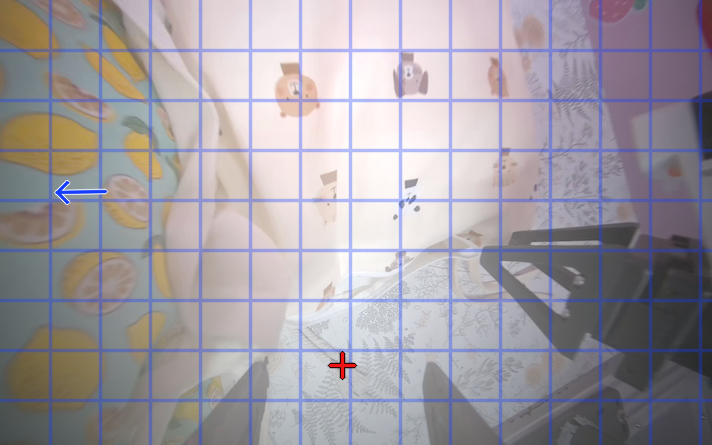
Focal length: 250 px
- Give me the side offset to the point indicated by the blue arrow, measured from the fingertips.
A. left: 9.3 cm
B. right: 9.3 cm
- A. left: 9.3 cm
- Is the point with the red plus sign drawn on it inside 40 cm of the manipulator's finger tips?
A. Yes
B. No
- A. Yes
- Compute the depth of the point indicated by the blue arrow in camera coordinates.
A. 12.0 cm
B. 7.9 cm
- B. 7.9 cm
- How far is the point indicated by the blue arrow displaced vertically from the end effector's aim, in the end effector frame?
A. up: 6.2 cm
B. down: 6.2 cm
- A. up: 6.2 cm
